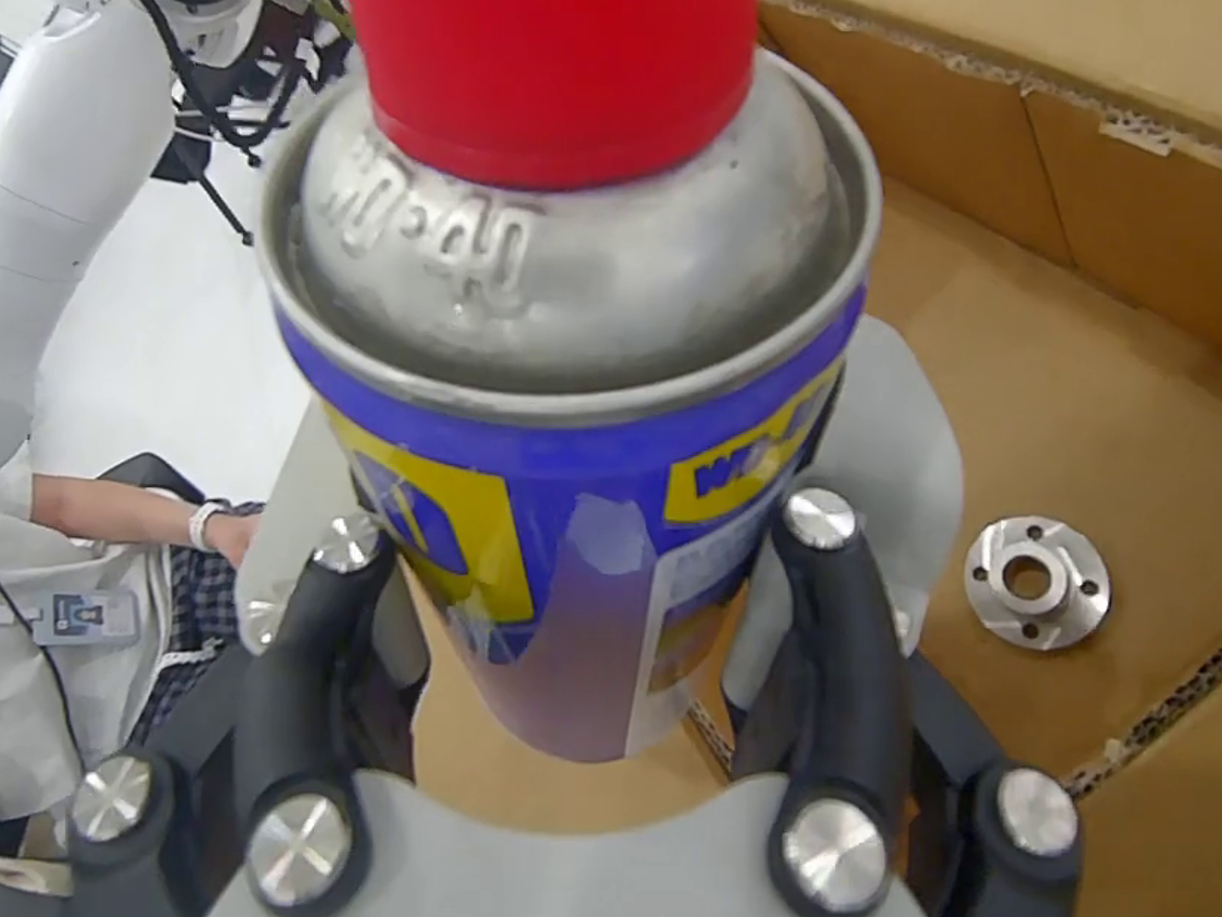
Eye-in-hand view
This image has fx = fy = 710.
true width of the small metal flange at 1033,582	60 mm
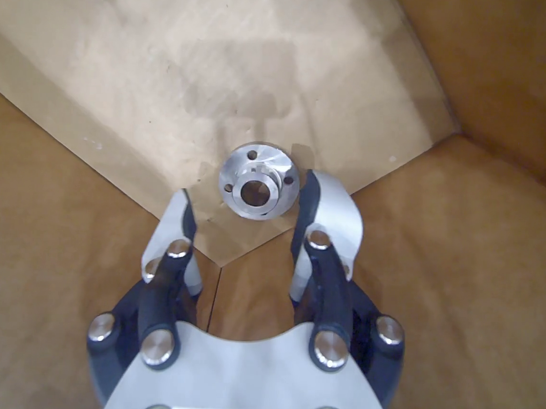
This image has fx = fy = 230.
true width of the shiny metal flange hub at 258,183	54 mm
